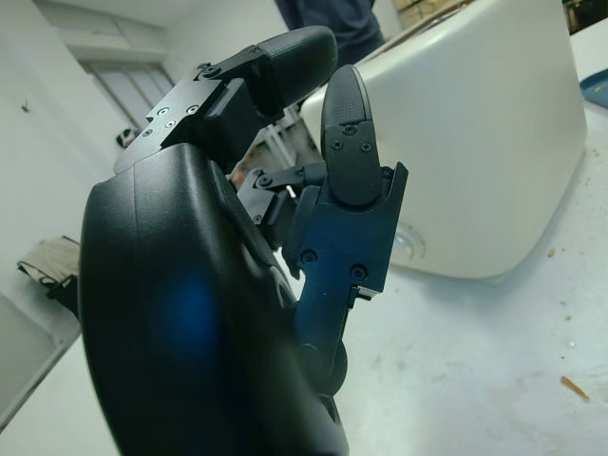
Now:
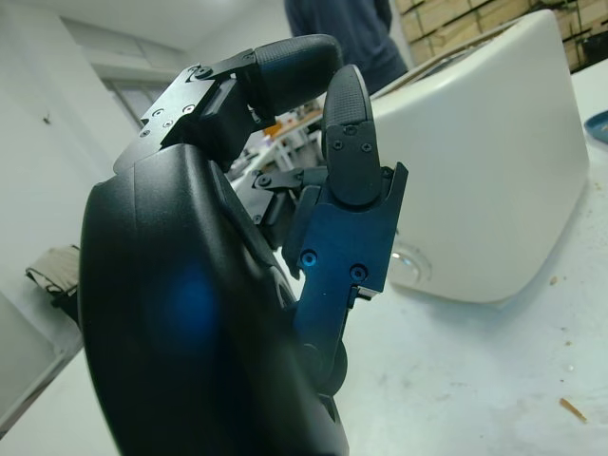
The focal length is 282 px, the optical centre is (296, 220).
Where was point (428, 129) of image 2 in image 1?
[419, 93]
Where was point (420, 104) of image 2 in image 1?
[409, 65]
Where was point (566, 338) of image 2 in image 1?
[566, 313]
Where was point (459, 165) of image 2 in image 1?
[453, 133]
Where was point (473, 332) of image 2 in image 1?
[469, 309]
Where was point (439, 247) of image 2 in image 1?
[432, 223]
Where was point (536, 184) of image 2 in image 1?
[534, 152]
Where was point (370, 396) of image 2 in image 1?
[364, 379]
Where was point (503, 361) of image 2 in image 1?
[499, 338]
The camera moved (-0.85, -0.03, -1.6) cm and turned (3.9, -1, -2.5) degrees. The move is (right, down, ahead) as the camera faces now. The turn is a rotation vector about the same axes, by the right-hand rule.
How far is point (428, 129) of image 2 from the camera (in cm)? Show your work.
Same point in image 1: (419, 93)
Lens distortion: small
Without the rotation = (419, 93) rotated by (-3.9, 1, 2.5) degrees = (426, 120)
Parallax in y = 120 - 129 = -9 px, too small to triangulate
Depth ≈ 18.9 cm
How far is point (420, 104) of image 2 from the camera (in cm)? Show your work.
Same point in image 1: (409, 65)
Lens distortion: small
Without the rotation = (409, 65) rotated by (-3.9, 1, 2.5) degrees = (417, 93)
Parallax in y = 93 - 104 = -11 px
Pixels from centre = 93 - 220 = -127 px
Depth = (focal length * move down - pixels from centre * move ahead) / parallax = (282 * (-0.03) - (-127) * (-1.6)) / (-11) = (-8.46 - 203.2) / (-11) = -211.66 / (-11) = 19.2 cm
